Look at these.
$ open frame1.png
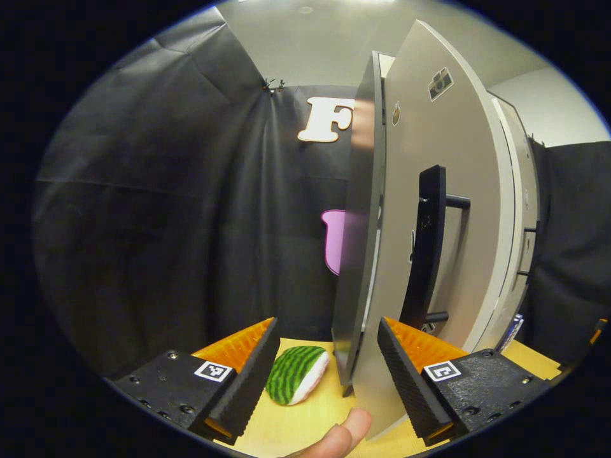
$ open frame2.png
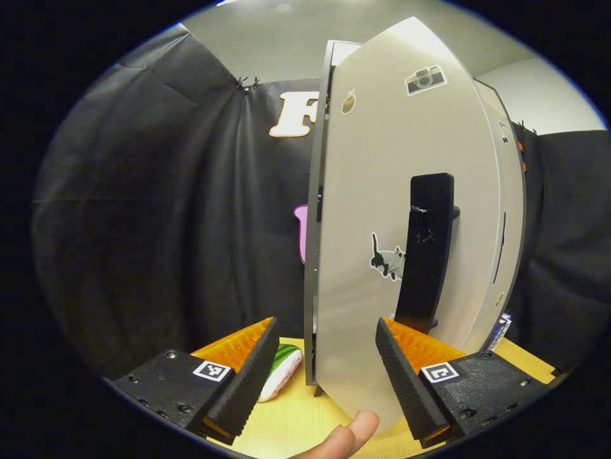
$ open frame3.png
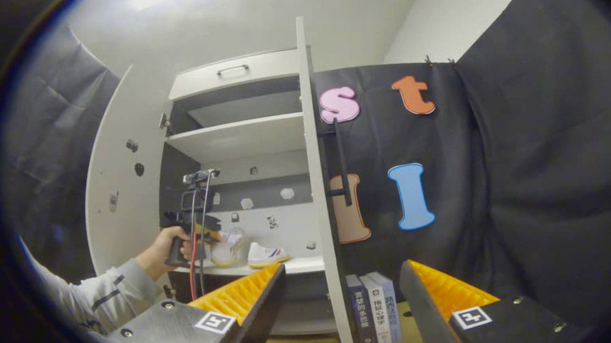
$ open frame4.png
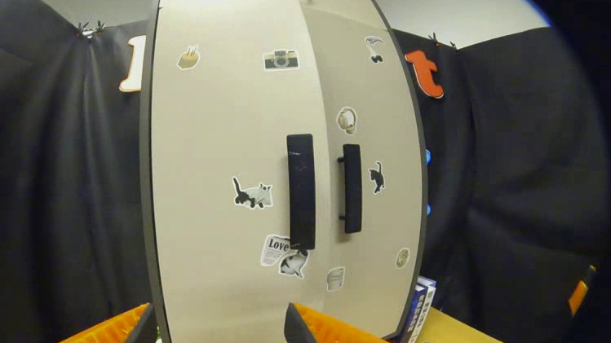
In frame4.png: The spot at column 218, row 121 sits 33.7 cm from the camera.
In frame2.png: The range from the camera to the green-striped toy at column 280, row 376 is 38.8 cm.
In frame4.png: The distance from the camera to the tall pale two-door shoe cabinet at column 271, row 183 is 33.5 cm.
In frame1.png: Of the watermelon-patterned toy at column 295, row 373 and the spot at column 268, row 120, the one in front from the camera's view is the watermelon-patterned toy at column 295, row 373.
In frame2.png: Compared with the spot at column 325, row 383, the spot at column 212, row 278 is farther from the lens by 42.4 cm.
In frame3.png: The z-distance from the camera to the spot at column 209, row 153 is 81.2 cm.
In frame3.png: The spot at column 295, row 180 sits 83.5 cm from the camera.
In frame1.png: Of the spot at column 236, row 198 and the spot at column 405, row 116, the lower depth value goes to the spot at column 405, row 116.
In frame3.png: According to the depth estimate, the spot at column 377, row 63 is 251.6 cm from the camera.
